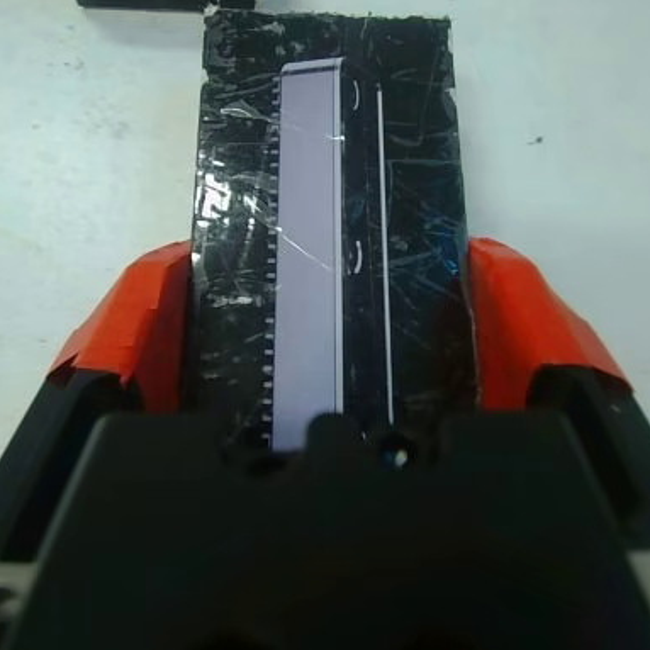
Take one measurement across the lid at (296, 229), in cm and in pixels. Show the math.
Real span ≈ 5.8 cm
Endpoints: (192, 229), (464, 229)
Span in the image = 464 - 192 = 272 px
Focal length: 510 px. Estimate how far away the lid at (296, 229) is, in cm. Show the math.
Depth = focal length * real span / span in the image = 510 * 5.8 / 272 = 10.9 cm
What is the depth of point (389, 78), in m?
0.12
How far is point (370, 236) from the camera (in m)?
0.11
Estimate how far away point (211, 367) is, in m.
0.10
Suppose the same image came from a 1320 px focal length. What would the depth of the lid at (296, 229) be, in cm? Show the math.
Depth = focal length * real span / span in the image = 1320 * 5.8 / 272 = 28.1 cm
